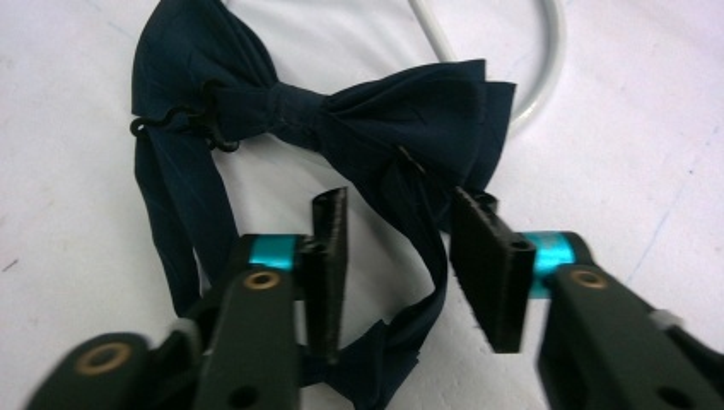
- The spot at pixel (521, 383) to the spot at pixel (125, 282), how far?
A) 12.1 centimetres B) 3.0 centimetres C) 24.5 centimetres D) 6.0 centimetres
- A) 12.1 centimetres
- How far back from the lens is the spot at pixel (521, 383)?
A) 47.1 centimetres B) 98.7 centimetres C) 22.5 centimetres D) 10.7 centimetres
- D) 10.7 centimetres
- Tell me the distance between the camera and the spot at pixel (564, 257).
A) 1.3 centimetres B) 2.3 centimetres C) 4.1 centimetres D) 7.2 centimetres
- D) 7.2 centimetres
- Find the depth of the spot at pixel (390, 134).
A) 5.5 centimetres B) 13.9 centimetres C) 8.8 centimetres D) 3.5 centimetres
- C) 8.8 centimetres
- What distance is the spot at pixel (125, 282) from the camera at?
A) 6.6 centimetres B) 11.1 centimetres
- B) 11.1 centimetres
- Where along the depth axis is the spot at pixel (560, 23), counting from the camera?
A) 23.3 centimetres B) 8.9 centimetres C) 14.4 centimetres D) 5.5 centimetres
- C) 14.4 centimetres
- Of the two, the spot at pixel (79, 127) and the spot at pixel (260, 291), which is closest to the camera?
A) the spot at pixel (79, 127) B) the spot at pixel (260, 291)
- B) the spot at pixel (260, 291)
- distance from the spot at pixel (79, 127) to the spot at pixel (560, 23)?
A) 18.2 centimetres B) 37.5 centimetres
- A) 18.2 centimetres
